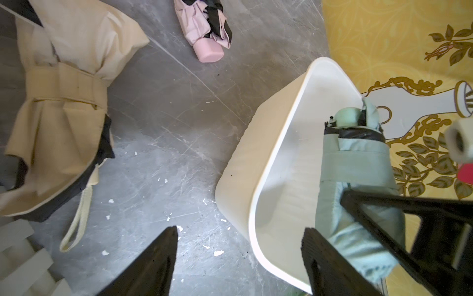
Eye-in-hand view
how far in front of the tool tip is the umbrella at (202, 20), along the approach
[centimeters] 22.5 centimeters
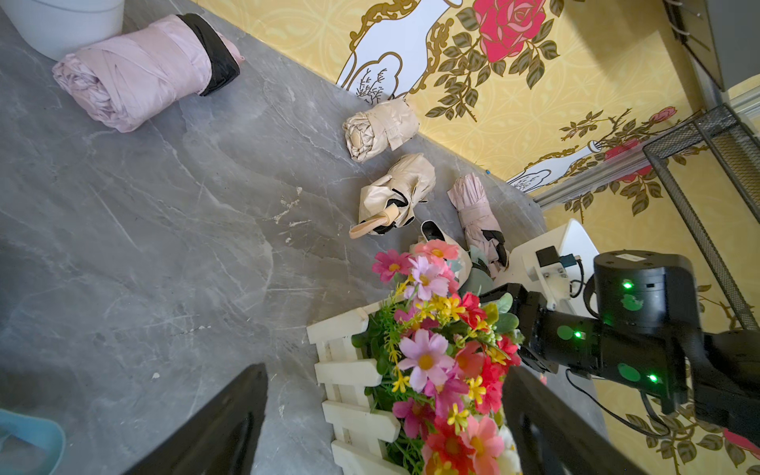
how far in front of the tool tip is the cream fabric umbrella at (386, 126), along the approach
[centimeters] 38.1 centimeters
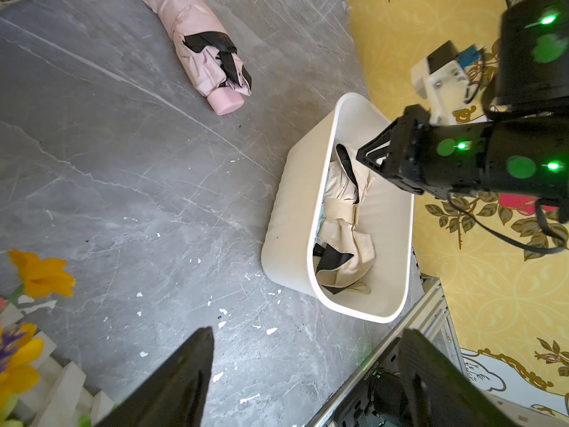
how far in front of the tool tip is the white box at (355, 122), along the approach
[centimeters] 29.7 centimeters
